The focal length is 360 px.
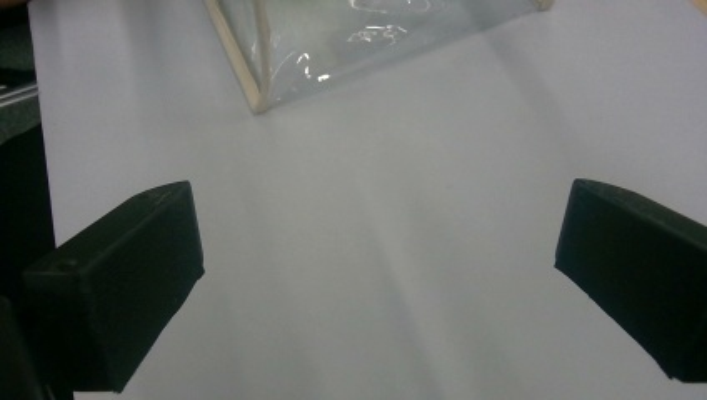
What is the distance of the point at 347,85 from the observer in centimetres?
26.9

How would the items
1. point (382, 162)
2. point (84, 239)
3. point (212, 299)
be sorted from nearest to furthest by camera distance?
point (84, 239) → point (212, 299) → point (382, 162)

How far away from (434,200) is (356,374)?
113 millimetres

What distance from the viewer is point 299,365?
0.656 feet

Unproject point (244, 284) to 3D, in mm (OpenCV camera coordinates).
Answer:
(-65, 51, 218)

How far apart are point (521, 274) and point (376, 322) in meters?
0.090

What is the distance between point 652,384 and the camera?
7.46 inches

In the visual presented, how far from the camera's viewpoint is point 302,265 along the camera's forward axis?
221mm

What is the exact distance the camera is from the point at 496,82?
10.42 inches

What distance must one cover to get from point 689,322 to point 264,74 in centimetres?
22.8

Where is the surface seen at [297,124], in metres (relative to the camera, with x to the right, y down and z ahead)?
(-0.039, -0.054, 0.259)

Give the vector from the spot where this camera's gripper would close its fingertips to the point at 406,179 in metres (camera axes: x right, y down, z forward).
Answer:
(0.026, -0.020, 0.127)

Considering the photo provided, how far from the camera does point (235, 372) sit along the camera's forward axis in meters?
0.200

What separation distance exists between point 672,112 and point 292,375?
11.96 inches

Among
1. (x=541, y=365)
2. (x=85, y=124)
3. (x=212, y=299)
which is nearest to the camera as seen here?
(x=541, y=365)

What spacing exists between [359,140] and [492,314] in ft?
0.452

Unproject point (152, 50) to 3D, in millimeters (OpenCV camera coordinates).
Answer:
(-162, -121, 292)

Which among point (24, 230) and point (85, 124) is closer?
point (85, 124)

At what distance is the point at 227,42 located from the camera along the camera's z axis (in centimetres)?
28.6

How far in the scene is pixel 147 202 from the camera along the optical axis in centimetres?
7.4

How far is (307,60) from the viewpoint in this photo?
11.01 inches

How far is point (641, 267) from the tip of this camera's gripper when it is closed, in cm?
6.4

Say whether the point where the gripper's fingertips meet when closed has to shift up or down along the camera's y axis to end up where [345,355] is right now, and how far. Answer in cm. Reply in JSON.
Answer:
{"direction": "down", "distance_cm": 8.0}

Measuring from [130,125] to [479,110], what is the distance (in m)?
0.253

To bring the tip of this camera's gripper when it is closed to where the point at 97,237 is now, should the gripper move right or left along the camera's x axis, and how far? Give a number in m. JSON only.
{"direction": "left", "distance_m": 0.053}

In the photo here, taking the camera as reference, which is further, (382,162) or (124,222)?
(382,162)

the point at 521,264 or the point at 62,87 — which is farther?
the point at 62,87
